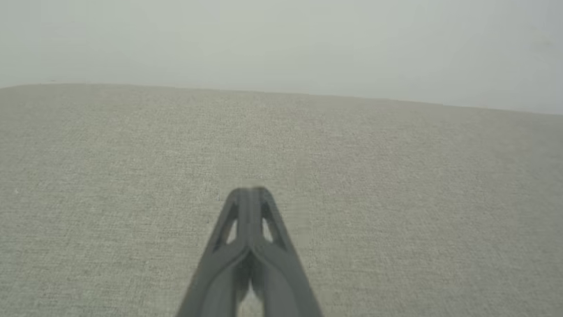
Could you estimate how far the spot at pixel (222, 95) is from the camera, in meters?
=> 0.474 meters.
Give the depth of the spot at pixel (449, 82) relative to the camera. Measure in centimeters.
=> 67.7 centimeters.
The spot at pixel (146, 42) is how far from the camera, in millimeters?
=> 610 millimeters.
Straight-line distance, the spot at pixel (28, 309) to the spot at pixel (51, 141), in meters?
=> 0.192 meters.
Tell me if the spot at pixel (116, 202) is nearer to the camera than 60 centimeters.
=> Yep.
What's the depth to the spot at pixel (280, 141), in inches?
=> 13.9 inches.
